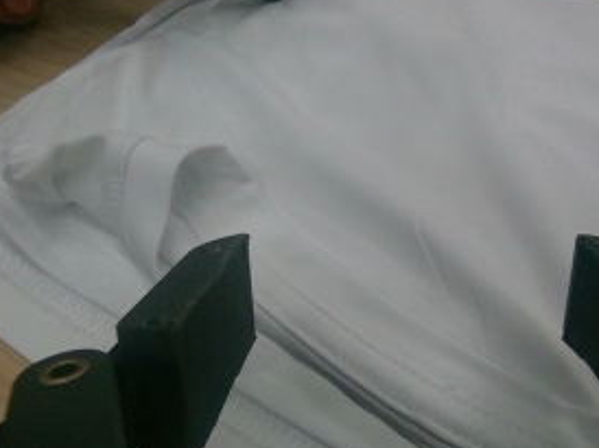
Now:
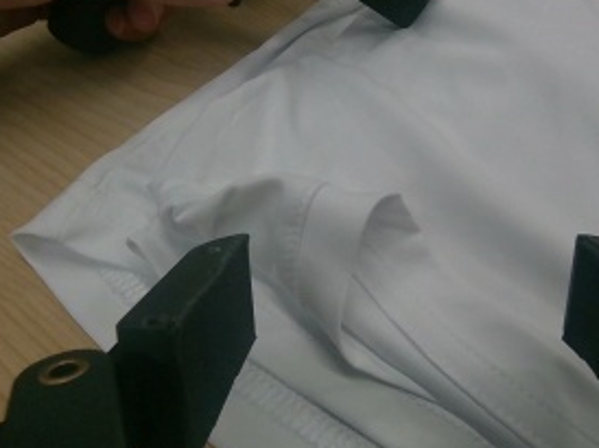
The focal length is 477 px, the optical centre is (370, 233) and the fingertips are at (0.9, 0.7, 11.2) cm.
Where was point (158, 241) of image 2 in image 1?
[8, 201]
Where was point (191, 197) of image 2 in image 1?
[29, 157]
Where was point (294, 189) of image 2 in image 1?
[115, 143]
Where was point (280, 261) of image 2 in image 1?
[111, 209]
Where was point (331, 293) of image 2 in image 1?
[151, 234]
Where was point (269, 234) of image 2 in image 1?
[103, 188]
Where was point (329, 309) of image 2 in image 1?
[150, 247]
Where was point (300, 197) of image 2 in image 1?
[121, 150]
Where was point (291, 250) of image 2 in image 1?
[117, 198]
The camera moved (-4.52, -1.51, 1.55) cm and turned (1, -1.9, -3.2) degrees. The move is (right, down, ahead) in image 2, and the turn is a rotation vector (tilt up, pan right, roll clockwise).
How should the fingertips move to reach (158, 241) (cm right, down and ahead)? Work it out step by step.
In image 1: (8, 201)
Lens distortion: small
With the camera's turn undone = (8, 201) rotated by (-1, 1.9, 3.2) degrees = (35, 191)
Shift in x = 35 - 158 = -123 px
Pixels from centre = 35 - 370 = -335 px
Depth = (focal length * move right - pixels from centre * move ahead) / shift = (477 * (-4.52) - (-335) * 1.55) / (-123) = (-2156.04 - (-519.25)) / (-123) = -1636.79 / (-123) = 13.3 cm
Right of the camera = (x - centre x) * depth / focal length = (158 - 370) * 13.3 / 477 = -5.9 cm
Down from the camera = (y - centre y) * depth / focal length = (241 - 233) * 13.3 / 477 = 0.2 cm
Offset = (right, down, depth) - fingertips = (-5.9, 0.2, 13.3) - (0.9, 0.7, 11.2) = (-6.8, -0.5, 2.1) cm
Between the fingers? no
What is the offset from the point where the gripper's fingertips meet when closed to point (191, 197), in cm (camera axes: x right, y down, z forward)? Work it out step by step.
In image 1: (29, 157)
Lens distortion: small
With the camera's turn undone = (29, 157) rotated by (-1, 1.9, 3.2) degrees = (58, 149)
Shift in x = 58 - 191 = -133 px
Pixels from centre = 58 - 370 = -312 px
Depth = (focal length * move right - pixels from centre * move ahead) / shift = (477 * (-4.52) - (-312) * 1.55) / (-133) = (-2156.04 - (-483.6)) / (-133) = -1672.44 / (-133) = 12.6 cm
Right of the camera = (x - centre x) * depth / focal length = (191 - 370) * 12.6 / 477 = -4.7 cm
Down from the camera = (y - centre y) * depth / focal length = (197 - 233) * 12.6 / 477 = -1.0 cm
Offset = (right, down, depth) - fingertips = (-4.7, -1.0, 12.6) - (0.9, 0.7, 11.2) = (-5.6, -1.7, 1.4) cm
Between the fingers? no
